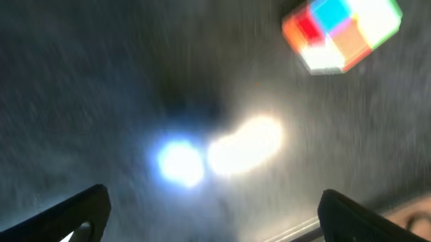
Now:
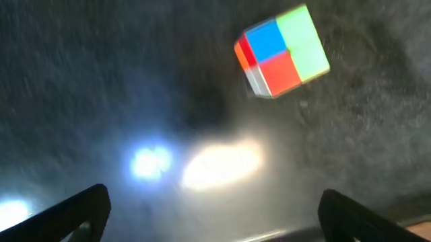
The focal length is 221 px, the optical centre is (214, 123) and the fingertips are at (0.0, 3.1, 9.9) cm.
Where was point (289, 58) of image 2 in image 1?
[356, 25]
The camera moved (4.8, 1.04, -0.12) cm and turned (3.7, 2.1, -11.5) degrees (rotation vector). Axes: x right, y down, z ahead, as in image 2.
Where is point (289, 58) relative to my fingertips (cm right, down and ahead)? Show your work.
In image 1: (356, 25)
Lens distortion: small
Without the rotation = (356, 25) rotated by (-3.7, -2.1, 11.5) degrees = (356, 71)
Parallax in x = 356 − 289 = 67 px
Pixels from centre = 356 − 214 = 142 px
Depth = (focal length × move right − pixels from centre × move ahead) / parallax = (221 × 4.8 − 142 × (-0.12)) / 67 = (1060.8 − (-17.04)) / 67 = 1077.84 / 67 = 16.1 cm
Right of the camera = (x − centre x) × depth / focal length = (289 − 214) × 16.1 / 221 = 5.5 cm
Down from the camera = (y − centre y) × depth / focal length = (58 − 123) × 16.1 / 221 = -4.7 cm
From the fingertips = (right, down, depth) − fingertips = (5.5, -4.7, 16.1) − (0.0, 3.1, 9.9) = (5.5, -7.8, 6.2) cm
Between the fingers? no
